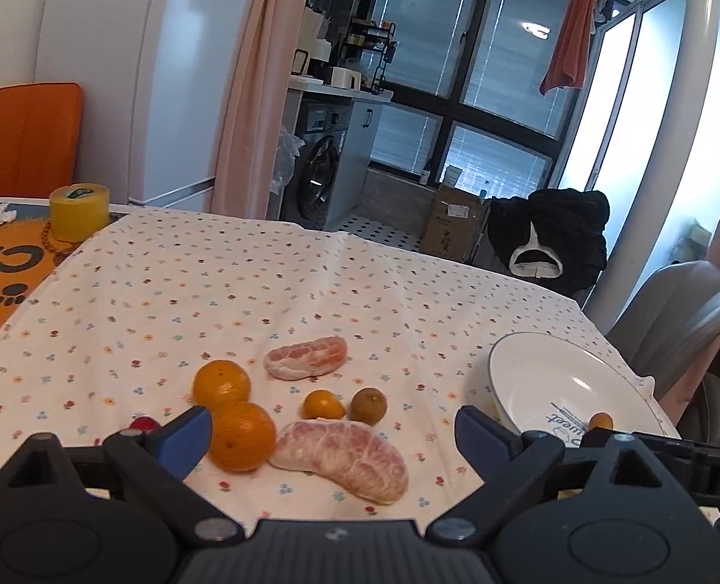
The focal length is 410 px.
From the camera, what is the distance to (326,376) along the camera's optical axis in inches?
12.53

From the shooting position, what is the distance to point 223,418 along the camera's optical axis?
0.686ft

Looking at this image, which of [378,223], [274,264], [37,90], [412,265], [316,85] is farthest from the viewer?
[378,223]

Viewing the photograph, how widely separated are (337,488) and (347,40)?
2889mm

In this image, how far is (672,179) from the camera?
1007mm

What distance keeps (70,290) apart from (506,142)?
9.205 feet

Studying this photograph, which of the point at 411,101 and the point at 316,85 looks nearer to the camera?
the point at 316,85

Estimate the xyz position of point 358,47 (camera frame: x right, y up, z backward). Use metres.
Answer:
(0.010, 1.721, -2.481)

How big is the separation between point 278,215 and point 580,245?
1.193 m

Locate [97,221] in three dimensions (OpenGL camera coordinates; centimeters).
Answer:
(-30.8, 8.9, -40.5)

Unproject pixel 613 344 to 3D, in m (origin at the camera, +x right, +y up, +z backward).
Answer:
(0.877, -0.165, -1.194)

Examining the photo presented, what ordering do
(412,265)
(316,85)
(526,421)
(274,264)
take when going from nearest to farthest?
(526,421) → (274,264) → (412,265) → (316,85)

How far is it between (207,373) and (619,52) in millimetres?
2406

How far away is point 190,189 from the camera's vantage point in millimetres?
1072

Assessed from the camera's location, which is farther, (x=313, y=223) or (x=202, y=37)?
(x=313, y=223)

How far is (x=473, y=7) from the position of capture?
223.8cm

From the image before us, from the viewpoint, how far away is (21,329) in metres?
0.243

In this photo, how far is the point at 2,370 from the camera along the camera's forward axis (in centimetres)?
20.6

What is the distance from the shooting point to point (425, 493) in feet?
0.785

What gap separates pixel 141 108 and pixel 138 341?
74.7 centimetres

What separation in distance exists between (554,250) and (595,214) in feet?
0.742

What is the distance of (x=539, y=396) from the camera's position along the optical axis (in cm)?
35.4

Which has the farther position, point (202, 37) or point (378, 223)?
point (378, 223)
